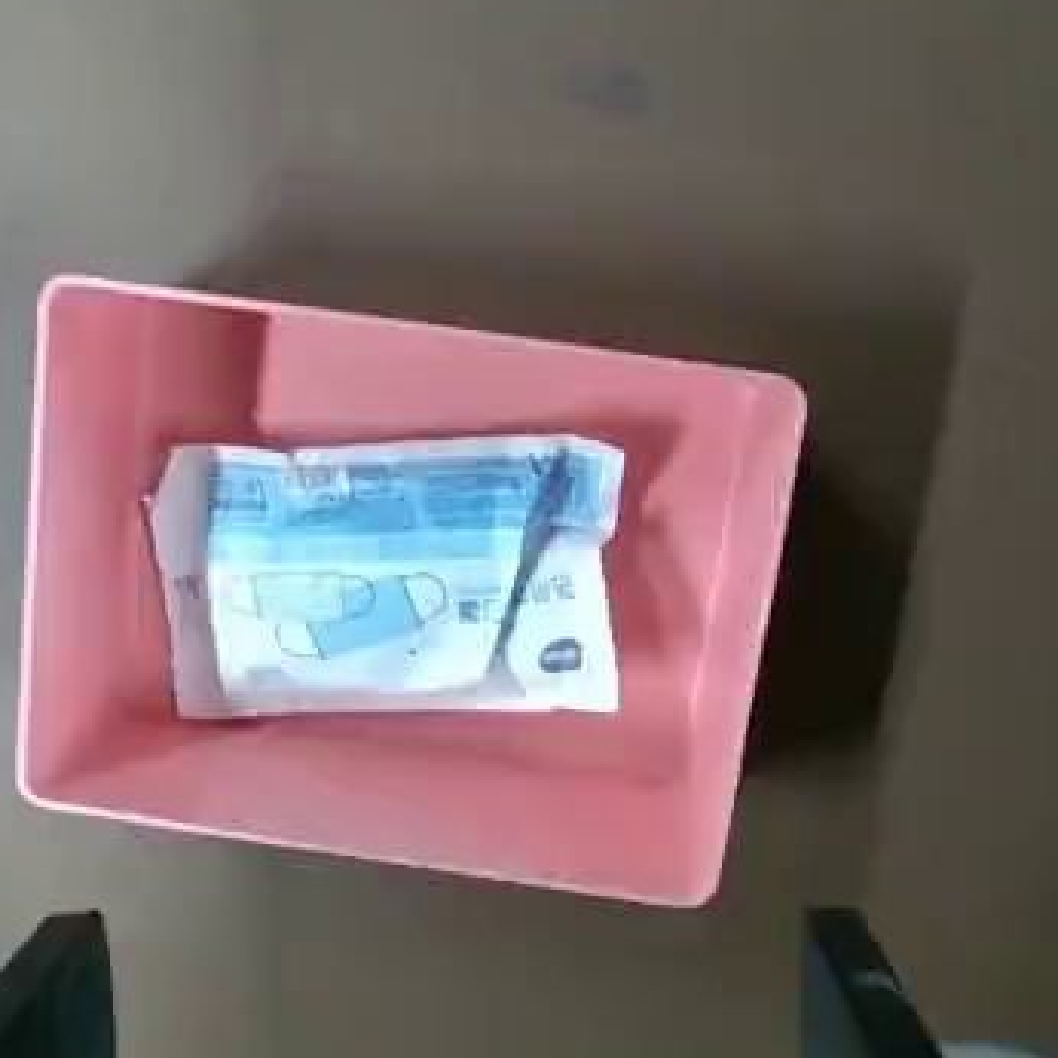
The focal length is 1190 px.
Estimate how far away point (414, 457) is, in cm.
57.9
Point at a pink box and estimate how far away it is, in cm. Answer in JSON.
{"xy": [377, 824], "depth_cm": 55.5}
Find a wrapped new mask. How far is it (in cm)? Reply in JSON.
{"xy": [389, 582], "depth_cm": 58.4}
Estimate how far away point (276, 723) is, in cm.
63.1
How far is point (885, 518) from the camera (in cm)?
58.9
